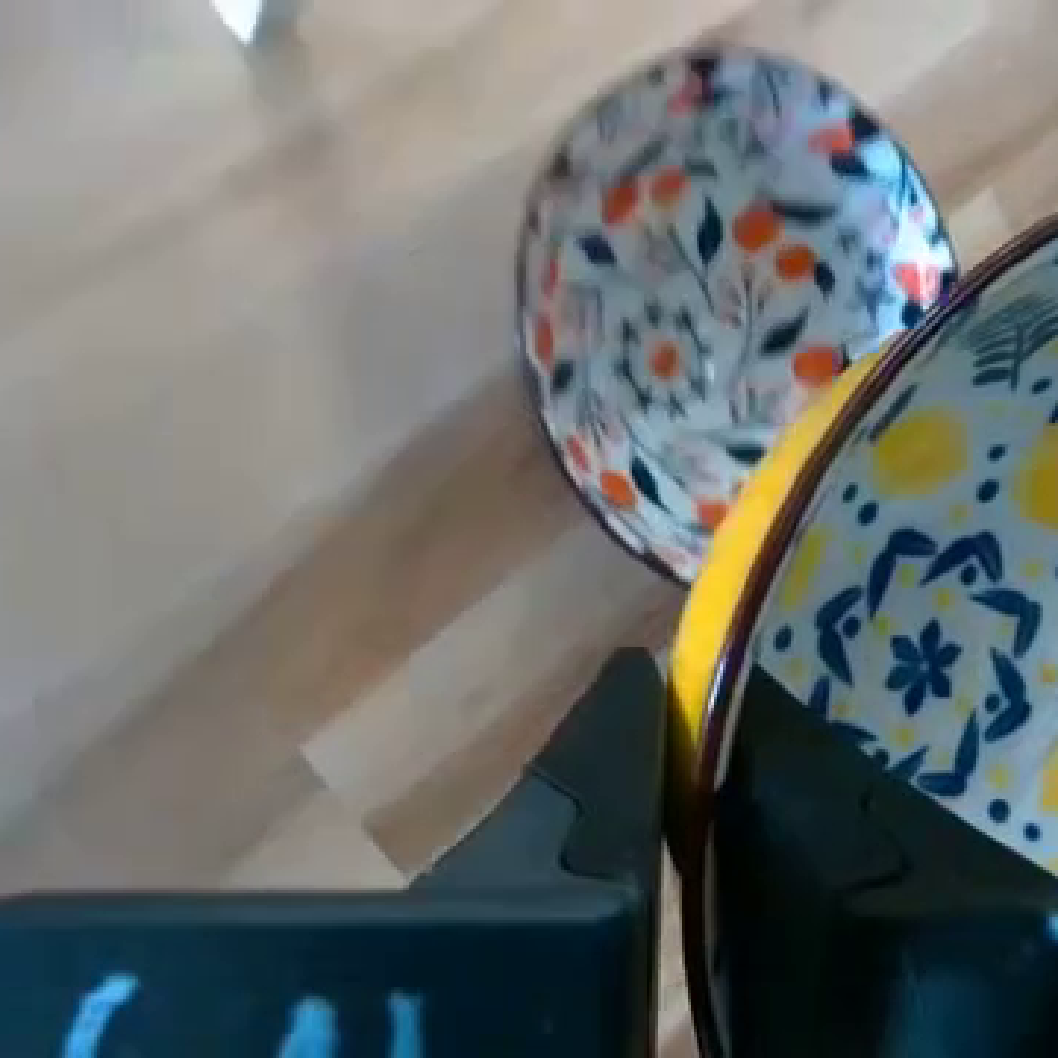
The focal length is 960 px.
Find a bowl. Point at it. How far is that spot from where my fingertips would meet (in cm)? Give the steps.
Where the fingertips would meet: pixel (691, 703), depth ≈ 11.0 cm
Bowl: pixel (730, 239), depth ≈ 25.0 cm
Forward = object depth - fingertip depth = 25.0 - 11.0 = 14.0 cm
Right of the fingertips ≈ 2.3 cm
Down from the fingertips ≈ -9.7 cm
Total distance = √(forward² + right² + down²) = √(14.0² + 2.3² + (-9.7)²) = 17.2 cm
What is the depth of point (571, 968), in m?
0.04
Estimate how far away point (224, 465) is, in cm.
21.3
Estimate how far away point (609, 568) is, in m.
0.26
